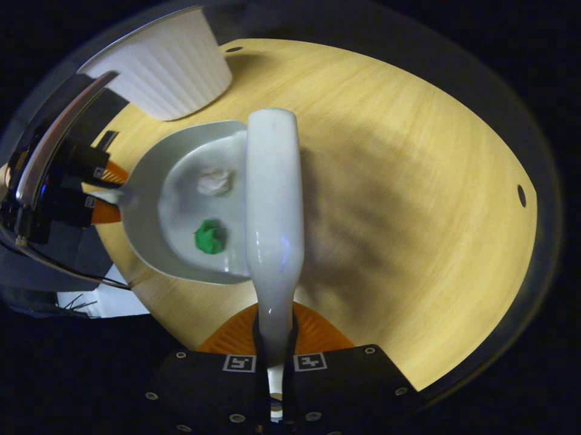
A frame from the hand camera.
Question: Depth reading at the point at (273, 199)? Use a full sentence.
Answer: The camera is separated from the point at (273, 199) by 0.102 meters.

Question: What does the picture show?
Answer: Robot grippers hold a grey dustpan with a white and a green crumpled scrap in it and a pale long-handled tool over a wooden table, near a white ribbed bin.

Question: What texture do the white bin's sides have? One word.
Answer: Ribbed

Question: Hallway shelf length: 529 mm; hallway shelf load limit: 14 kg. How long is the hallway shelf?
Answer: The hallway shelf is 529 mm long.

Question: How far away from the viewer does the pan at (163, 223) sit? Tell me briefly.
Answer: The pan at (163, 223) sits 0.195 meters from the camera.

